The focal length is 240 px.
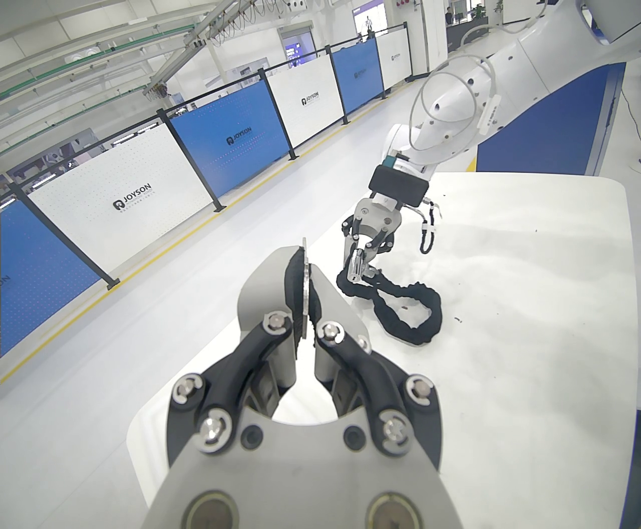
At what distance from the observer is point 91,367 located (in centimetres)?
158.2

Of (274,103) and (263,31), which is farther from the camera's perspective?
(263,31)

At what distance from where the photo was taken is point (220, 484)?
5.0cm

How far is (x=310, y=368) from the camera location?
0.392 metres

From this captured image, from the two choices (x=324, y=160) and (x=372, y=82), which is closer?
(x=324, y=160)

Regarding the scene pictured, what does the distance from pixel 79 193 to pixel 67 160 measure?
1.033 ft

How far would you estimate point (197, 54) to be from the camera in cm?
435.4

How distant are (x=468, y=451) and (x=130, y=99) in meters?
6.140

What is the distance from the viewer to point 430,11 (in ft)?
12.897

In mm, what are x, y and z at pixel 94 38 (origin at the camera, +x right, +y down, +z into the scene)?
(-3303, -3580, 3248)

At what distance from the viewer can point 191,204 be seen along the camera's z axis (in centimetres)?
275.6

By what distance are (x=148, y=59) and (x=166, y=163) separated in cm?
361.8

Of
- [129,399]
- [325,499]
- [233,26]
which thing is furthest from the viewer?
[233,26]

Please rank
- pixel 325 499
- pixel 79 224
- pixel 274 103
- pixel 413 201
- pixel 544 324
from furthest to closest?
pixel 274 103 > pixel 79 224 > pixel 544 324 > pixel 413 201 > pixel 325 499

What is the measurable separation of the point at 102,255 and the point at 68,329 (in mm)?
754

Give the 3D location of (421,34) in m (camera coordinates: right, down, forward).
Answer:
(2.183, -4.402, 4.182)

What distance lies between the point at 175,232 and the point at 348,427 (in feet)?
10.195

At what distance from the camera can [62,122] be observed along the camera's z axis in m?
3.543

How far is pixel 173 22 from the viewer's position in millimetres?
4001

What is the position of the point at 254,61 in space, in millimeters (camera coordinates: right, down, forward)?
(-1017, -4090, 4537)

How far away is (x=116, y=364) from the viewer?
151.8 cm

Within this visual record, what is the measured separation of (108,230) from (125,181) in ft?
1.662

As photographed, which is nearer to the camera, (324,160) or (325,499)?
(325,499)
